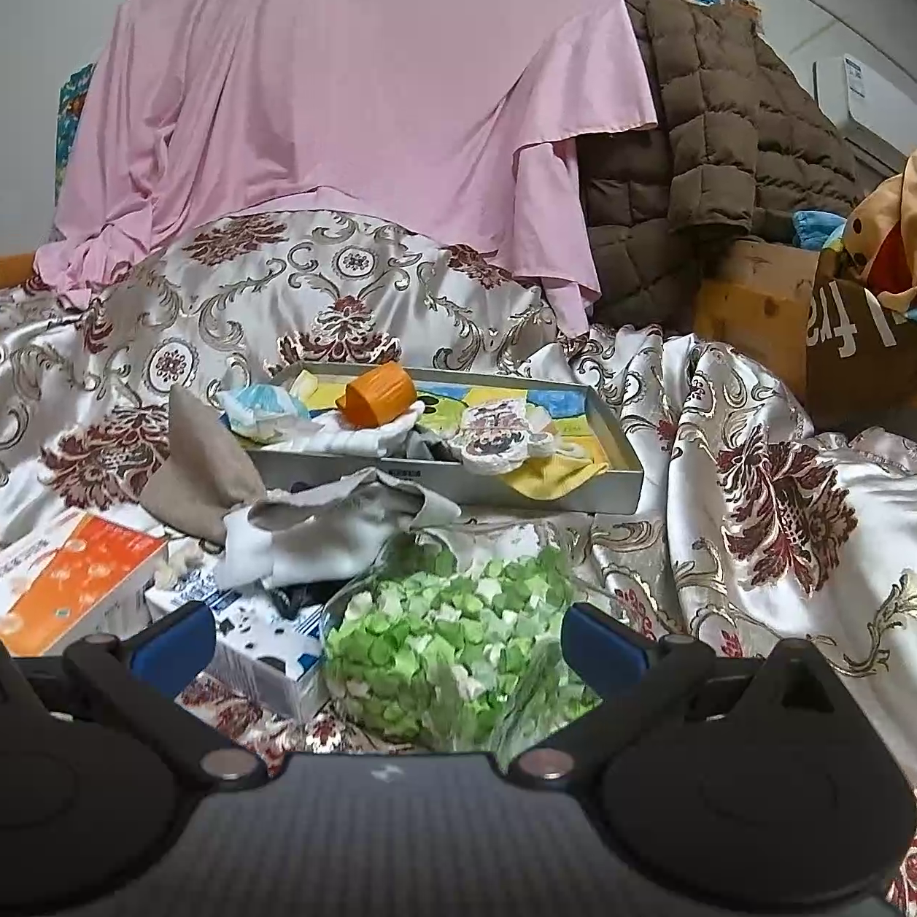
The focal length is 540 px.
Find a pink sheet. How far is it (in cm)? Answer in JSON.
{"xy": [421, 98], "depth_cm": 93.5}
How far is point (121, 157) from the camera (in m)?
0.962
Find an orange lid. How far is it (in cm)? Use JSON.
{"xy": [376, 395], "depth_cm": 41.6}
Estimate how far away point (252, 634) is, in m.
0.256
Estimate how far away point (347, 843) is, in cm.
4.4
